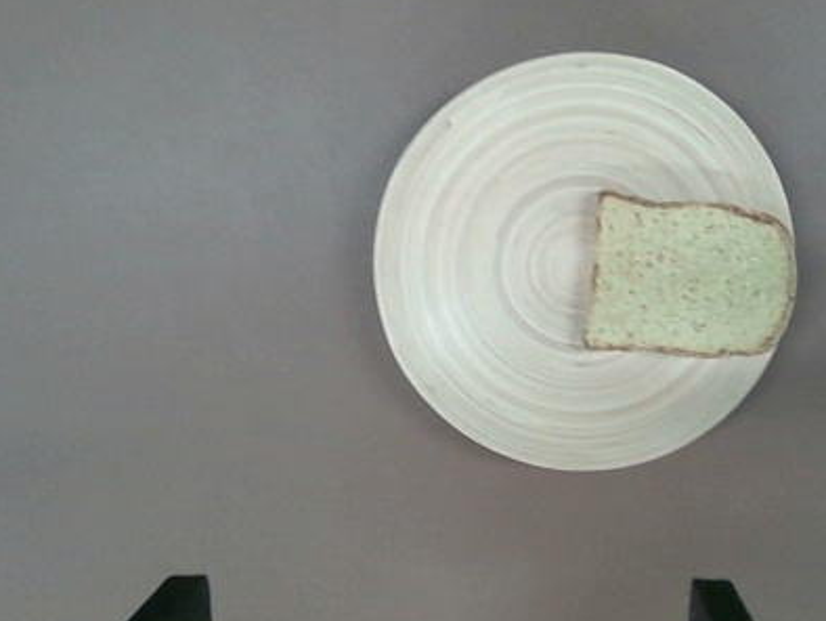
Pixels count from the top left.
**Question:** Is the bread too wide for a parallel gripper with a 32 cm stroke?
**Answer:** no

**Question:** Which horizontal direction in the frame leads the plate located at 487,215 to the bread?
**Answer:** right

